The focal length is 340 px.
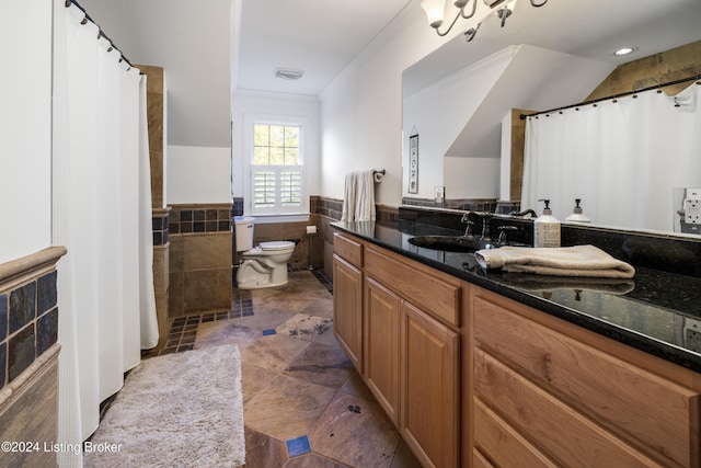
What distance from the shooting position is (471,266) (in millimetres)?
1048

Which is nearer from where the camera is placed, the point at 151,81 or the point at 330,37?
the point at 151,81

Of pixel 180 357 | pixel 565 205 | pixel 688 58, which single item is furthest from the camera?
pixel 180 357

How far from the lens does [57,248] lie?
0.84 meters

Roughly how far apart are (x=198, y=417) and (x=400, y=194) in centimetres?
180

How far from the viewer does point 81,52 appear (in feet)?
4.47

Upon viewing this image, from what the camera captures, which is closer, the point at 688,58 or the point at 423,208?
the point at 688,58

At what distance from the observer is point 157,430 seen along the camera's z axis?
59.8 inches

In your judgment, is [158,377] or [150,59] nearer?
[158,377]

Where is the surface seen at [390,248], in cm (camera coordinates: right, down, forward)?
(17, 6, 144)

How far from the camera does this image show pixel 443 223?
81.7 inches

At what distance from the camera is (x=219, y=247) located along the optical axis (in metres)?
3.03

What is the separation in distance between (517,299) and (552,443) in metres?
0.30

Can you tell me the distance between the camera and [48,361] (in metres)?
0.79

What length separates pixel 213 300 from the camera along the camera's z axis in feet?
9.99

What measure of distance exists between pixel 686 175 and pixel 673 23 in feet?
1.49

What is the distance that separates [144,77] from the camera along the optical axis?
2.10m

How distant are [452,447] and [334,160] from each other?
3343mm

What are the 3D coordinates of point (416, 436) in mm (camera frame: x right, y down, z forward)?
(245, 748, 1265)

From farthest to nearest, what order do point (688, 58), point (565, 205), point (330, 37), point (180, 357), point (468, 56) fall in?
point (330, 37) > point (180, 357) > point (468, 56) > point (565, 205) > point (688, 58)

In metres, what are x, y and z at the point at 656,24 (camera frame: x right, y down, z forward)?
(0.94, -0.64, 1.05)

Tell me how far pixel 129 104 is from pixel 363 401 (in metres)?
2.02

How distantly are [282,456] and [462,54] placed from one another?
2.14 metres
